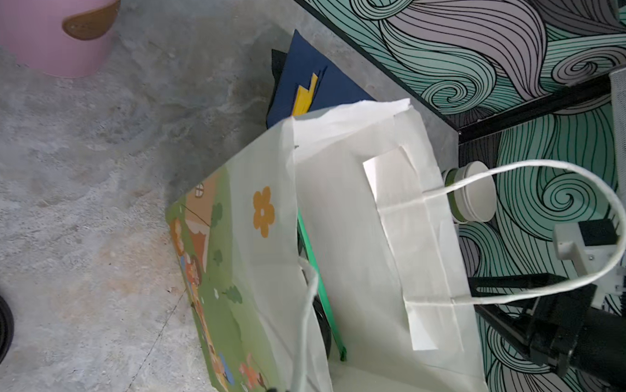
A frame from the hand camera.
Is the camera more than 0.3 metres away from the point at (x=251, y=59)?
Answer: Yes.
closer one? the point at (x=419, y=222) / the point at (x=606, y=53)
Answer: point at (x=419, y=222)
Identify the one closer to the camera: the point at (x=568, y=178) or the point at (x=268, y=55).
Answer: point at (x=268, y=55)
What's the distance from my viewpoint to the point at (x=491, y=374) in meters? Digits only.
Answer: 0.728
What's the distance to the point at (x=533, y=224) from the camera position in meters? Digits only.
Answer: 0.767
